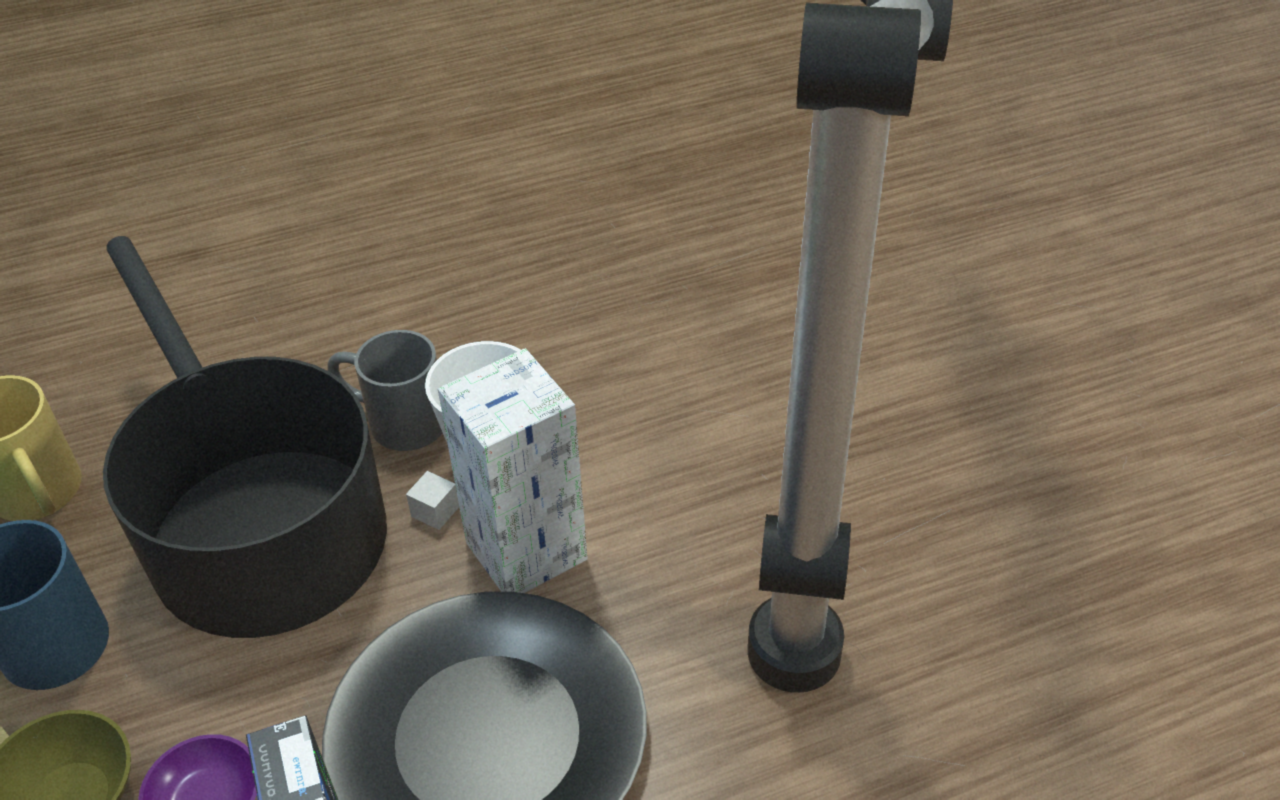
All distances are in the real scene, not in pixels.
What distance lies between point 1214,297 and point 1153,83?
1.216ft

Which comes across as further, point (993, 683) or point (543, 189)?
point (543, 189)

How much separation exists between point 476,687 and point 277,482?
0.28 m

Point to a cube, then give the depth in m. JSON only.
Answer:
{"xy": [432, 500], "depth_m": 1.105}

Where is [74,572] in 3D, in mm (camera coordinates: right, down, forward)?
(-417, 127, 994)

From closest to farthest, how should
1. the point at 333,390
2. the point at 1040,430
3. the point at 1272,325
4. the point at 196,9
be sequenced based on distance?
the point at 333,390 < the point at 1040,430 < the point at 1272,325 < the point at 196,9

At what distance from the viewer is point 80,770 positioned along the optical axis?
3.180 ft

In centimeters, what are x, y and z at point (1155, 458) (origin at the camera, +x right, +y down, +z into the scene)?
(44.3, 5.0, 115.8)

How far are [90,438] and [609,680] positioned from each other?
0.54 metres

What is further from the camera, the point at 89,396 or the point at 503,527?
the point at 89,396

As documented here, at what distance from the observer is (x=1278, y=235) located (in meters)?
1.36

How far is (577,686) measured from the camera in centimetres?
100.6

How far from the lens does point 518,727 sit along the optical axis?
3.234 ft

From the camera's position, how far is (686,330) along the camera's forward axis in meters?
1.28

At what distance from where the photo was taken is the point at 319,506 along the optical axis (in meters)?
1.14

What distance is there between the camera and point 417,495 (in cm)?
110.9

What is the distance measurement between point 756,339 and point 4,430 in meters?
0.67

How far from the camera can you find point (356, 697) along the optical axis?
0.99 m

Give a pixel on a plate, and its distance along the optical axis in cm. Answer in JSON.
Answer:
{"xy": [487, 706], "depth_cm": 99.9}
